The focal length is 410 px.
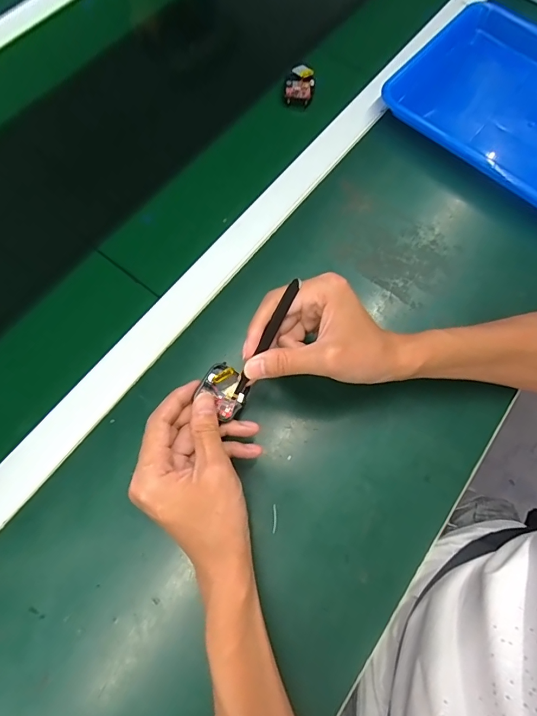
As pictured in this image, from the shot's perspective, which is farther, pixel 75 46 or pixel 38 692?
pixel 75 46

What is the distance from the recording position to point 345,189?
47.6cm

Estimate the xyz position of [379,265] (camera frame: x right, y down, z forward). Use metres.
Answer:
(0.120, -0.100, 0.442)

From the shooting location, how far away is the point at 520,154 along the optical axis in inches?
19.68

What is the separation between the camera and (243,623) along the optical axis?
0.277m

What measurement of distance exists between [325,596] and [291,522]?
0.206 ft

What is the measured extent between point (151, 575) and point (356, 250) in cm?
36.9

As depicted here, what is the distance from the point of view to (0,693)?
0.306 m

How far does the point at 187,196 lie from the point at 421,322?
0.950 feet

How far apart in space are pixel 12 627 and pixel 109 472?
0.131 metres

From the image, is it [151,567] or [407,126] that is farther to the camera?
[407,126]

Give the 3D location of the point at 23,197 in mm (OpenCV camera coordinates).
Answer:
(-730, -477, 1221)

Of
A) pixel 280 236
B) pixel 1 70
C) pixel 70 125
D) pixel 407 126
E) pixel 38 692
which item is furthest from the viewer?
pixel 70 125

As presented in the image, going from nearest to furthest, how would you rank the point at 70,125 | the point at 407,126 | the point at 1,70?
the point at 407,126 < the point at 1,70 < the point at 70,125

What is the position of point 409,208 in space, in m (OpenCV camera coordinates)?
(0.160, -0.170, 0.467)

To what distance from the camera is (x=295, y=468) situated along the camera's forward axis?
0.368m

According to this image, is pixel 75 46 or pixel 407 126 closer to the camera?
pixel 407 126

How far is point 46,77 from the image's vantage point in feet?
3.558

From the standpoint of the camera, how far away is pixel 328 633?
1.083 feet

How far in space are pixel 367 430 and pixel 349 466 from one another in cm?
3.8

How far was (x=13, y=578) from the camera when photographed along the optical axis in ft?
1.080

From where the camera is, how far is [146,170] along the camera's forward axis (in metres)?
1.349

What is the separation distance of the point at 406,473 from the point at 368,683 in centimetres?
25.7
